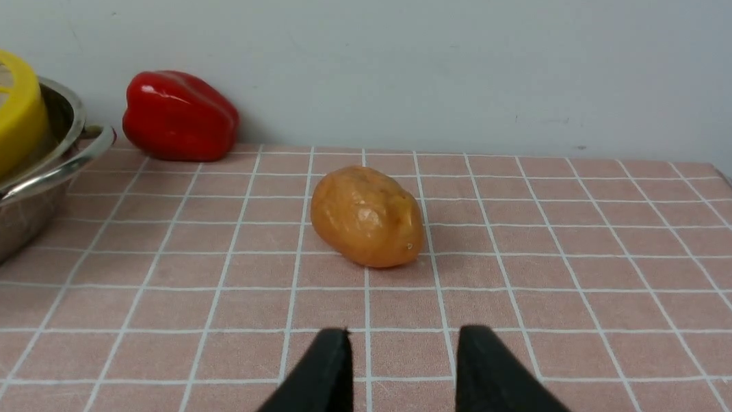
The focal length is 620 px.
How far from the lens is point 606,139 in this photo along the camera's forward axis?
1.928 feet

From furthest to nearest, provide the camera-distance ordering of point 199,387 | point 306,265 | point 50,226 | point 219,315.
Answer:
1. point 50,226
2. point 306,265
3. point 219,315
4. point 199,387

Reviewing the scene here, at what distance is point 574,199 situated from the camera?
51.6 centimetres

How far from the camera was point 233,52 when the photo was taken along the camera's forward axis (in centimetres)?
56.1

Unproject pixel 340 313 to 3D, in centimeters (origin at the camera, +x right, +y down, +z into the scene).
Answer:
(-1.6, 6.7, 38.7)

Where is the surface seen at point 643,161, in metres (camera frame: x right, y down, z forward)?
(0.262, -0.042, 0.580)

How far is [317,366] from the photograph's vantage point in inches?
3.86

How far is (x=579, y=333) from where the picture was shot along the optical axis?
0.37 metres

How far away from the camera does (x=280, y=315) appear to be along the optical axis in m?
0.38

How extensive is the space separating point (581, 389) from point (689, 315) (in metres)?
0.11

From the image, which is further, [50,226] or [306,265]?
[50,226]

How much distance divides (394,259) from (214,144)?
0.745ft

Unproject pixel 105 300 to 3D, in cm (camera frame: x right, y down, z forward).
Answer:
(-16.2, 5.9, 39.4)

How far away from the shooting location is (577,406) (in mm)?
326

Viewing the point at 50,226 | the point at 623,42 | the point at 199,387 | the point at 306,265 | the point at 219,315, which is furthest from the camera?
the point at 623,42

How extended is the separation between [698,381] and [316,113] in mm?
385

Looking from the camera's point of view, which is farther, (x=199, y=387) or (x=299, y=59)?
(x=299, y=59)

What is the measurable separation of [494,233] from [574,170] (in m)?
0.14

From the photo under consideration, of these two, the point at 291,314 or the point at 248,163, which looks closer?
the point at 291,314

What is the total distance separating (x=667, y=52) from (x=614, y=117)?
70 mm

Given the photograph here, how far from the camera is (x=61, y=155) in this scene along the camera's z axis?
1.340ft

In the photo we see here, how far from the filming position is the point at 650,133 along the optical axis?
582mm

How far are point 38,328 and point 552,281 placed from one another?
323mm
